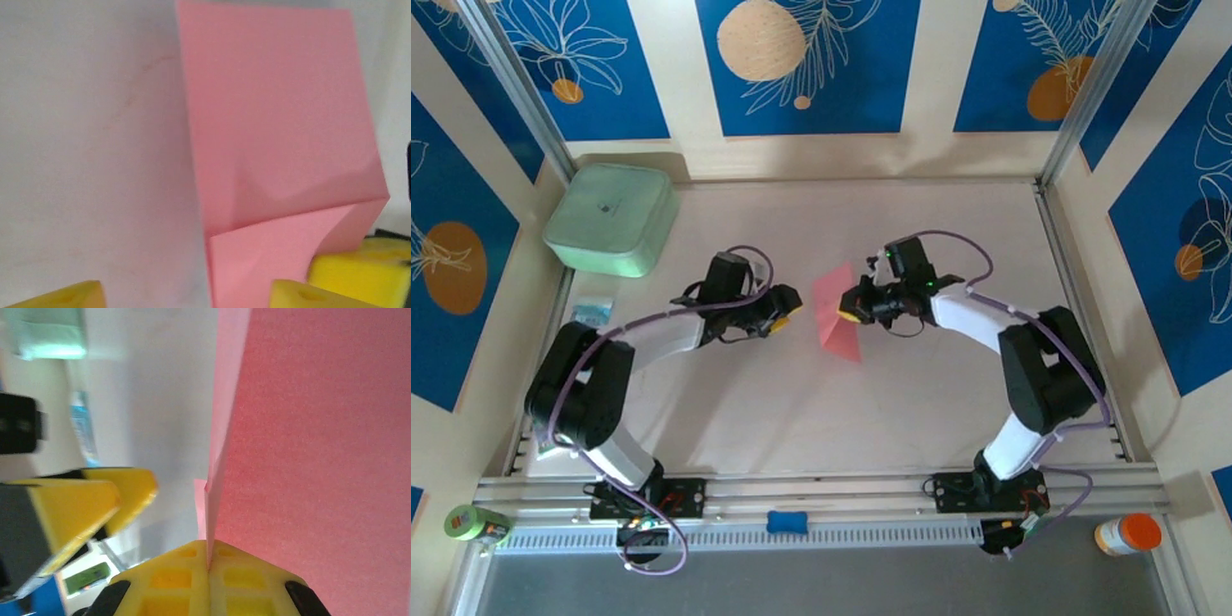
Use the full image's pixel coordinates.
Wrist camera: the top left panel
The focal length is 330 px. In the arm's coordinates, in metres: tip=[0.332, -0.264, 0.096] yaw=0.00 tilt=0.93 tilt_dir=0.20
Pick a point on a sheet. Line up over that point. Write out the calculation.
Sheet: at (272, 125)
Going straight down, the gripper lands at: (39, 225)
Offset right in the picture ≈ 0.075 m
Offset up in the picture ≈ 0.039 m
Picture right, in the arm's axes = (cos(yaw), sin(yaw)) = (cos(0.00), sin(0.00)) = (1.000, 0.000)
Picture up, in the arm's axes = (-sin(yaw), cos(yaw)) = (0.000, 1.000)
Move = offset right × picture right + offset up × picture up = 0.075 × (1.000, 0.000) + 0.039 × (0.000, 1.000) = (0.075, 0.039) m
Target = tip + move = (0.332, -0.264) + (0.075, 0.039) = (0.407, -0.225) m
Distance to move = √(0.075² + 0.039²) = 0.085 m
Lined up already (within 0.02 m)? 0.085 ≥ 0.02, so no
